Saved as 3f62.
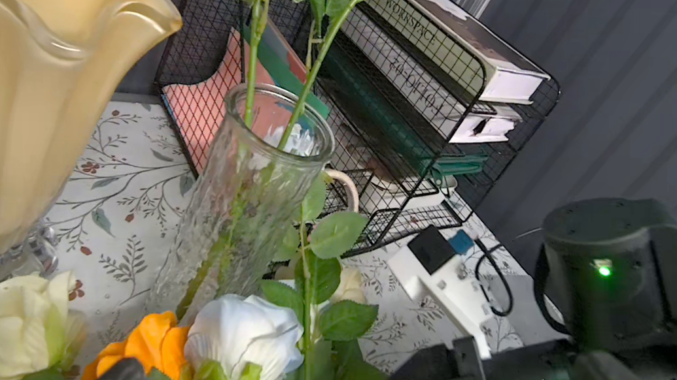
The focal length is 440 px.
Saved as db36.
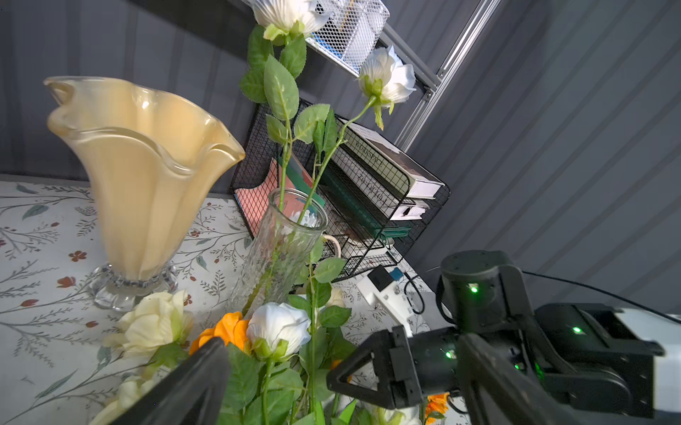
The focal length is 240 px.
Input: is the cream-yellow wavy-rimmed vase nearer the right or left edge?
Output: left
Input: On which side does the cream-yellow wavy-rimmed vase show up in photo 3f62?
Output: left
